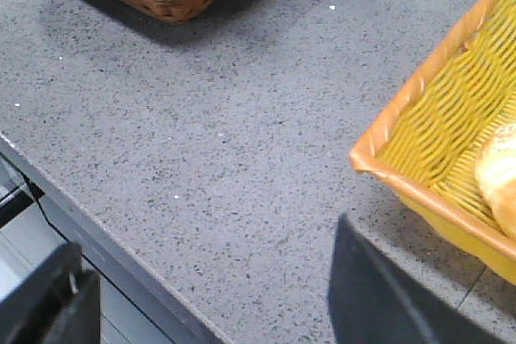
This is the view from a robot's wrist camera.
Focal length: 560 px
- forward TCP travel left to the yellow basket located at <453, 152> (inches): 9.7
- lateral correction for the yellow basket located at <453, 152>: right
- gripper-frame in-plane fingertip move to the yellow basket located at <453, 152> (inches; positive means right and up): [6.4, -3.0]
